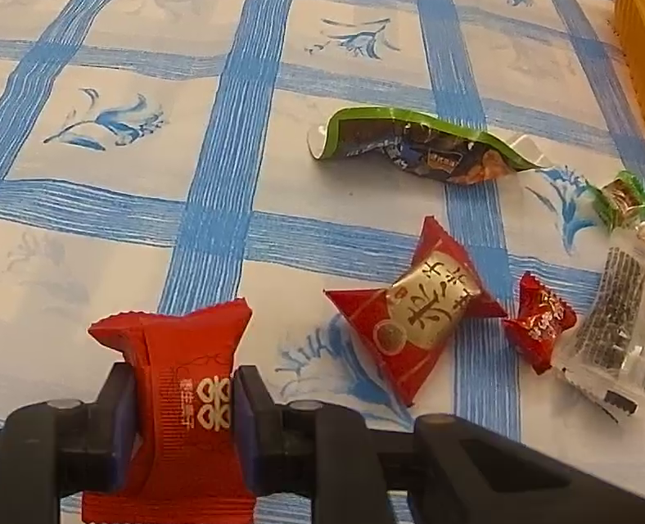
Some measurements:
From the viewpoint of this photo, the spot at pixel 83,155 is 27 cm away.
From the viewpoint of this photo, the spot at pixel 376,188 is 29 cm away.
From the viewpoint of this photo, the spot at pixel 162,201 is 26 cm away.
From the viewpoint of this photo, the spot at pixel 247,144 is 29 cm away.
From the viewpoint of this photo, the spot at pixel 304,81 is 33 cm away.
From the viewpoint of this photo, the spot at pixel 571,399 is 24 cm away.
